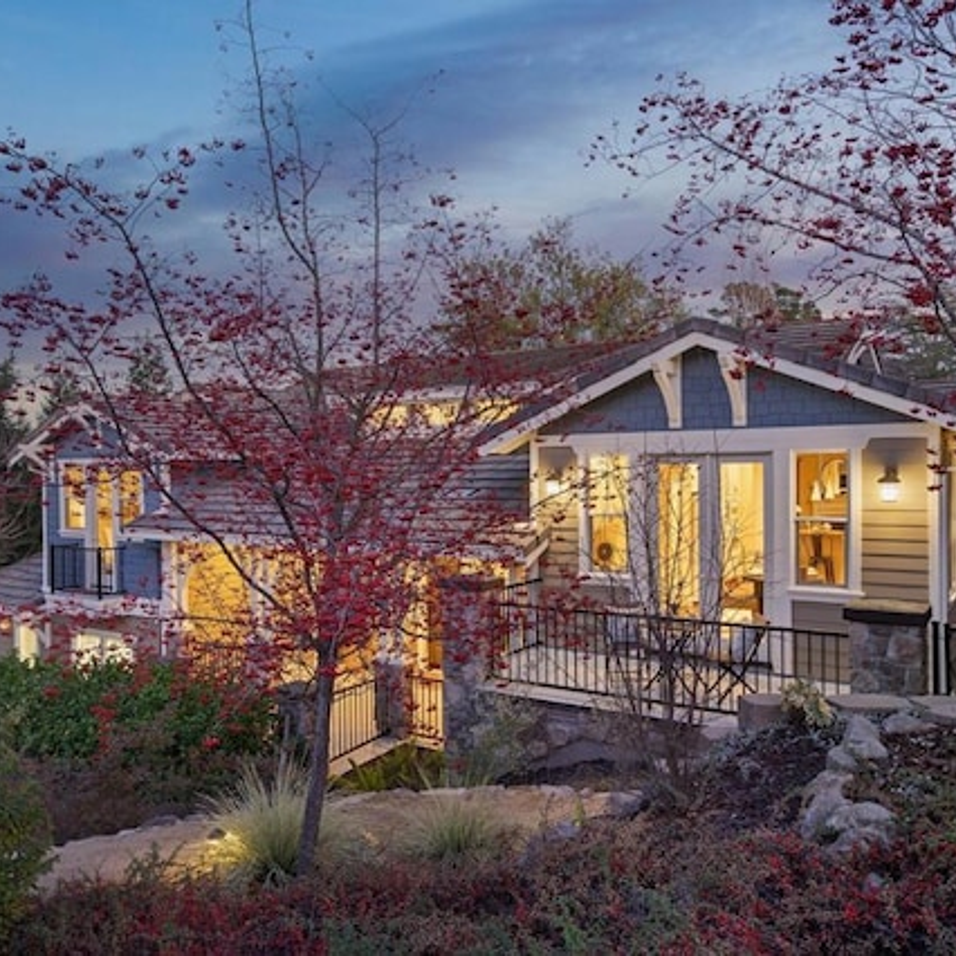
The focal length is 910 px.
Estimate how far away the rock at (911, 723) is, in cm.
546.1
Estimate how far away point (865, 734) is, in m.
4.879
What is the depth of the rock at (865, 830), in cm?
376.4
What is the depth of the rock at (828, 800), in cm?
411.7
